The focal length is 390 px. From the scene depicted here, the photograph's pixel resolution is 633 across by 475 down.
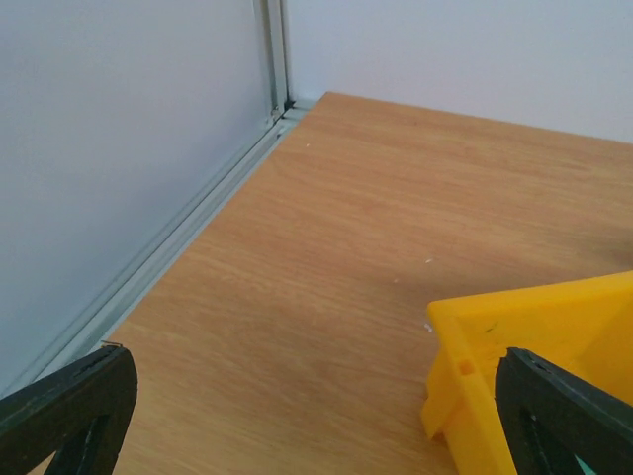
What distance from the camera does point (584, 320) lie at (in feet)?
0.662

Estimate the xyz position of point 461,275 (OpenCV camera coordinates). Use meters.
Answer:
(0.113, 0.031, 0.295)

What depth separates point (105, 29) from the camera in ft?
0.928

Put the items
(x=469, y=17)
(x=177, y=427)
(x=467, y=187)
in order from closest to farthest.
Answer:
1. (x=177, y=427)
2. (x=467, y=187)
3. (x=469, y=17)

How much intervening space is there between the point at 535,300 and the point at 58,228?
31.8 centimetres

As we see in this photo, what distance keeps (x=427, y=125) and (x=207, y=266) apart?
30.3 centimetres

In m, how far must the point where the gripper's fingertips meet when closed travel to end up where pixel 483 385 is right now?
0.097

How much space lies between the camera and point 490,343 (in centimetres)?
20.2

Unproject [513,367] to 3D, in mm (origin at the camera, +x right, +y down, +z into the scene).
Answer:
(45, 30, 86)

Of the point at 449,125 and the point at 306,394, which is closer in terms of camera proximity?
the point at 306,394

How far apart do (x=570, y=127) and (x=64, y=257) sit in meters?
0.517

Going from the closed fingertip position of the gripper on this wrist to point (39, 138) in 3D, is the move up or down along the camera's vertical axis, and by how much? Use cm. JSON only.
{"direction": "up", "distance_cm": 9.9}

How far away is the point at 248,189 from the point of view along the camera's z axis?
37.6cm

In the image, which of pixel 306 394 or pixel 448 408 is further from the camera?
pixel 306 394

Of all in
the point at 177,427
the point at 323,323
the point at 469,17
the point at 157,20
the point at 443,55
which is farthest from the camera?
the point at 443,55

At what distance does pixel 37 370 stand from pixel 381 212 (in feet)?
0.959

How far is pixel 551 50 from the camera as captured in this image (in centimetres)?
39.0

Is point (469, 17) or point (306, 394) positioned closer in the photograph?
point (306, 394)

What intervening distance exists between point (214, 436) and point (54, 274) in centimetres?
18.2

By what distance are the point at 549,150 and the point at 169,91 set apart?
1.283 feet

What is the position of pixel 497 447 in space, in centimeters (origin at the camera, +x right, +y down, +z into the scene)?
(6.8, 7.9, 14.3)

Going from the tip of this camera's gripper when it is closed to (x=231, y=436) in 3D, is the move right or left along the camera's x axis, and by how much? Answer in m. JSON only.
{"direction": "left", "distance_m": 0.047}

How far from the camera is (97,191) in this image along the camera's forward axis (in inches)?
12.33

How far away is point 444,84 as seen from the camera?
1.488ft

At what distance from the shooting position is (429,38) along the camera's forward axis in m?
0.427

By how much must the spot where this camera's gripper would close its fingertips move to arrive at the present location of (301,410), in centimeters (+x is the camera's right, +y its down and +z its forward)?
(-0.8, 7.0, 13.2)

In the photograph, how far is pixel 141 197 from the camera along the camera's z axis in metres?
0.360
